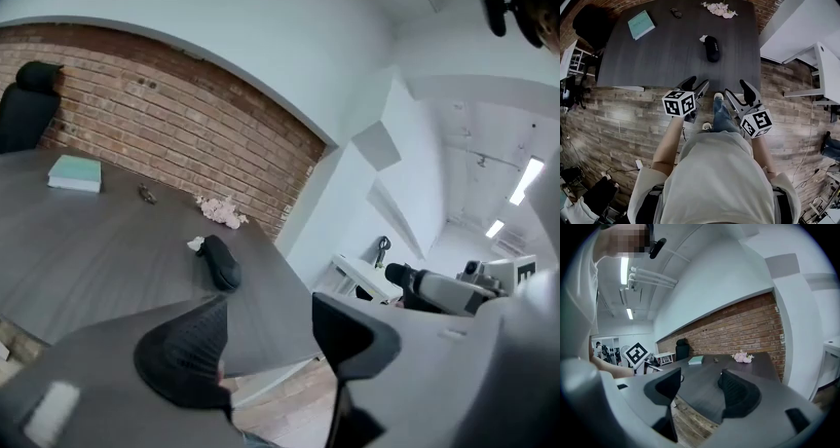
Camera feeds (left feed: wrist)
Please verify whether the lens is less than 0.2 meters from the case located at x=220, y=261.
no

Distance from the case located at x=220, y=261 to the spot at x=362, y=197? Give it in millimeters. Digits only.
1118

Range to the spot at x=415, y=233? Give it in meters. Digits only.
2.199

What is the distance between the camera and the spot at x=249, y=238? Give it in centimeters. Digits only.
63.1

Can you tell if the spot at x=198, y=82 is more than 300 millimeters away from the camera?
yes

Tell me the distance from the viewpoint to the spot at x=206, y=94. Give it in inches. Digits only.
23.0

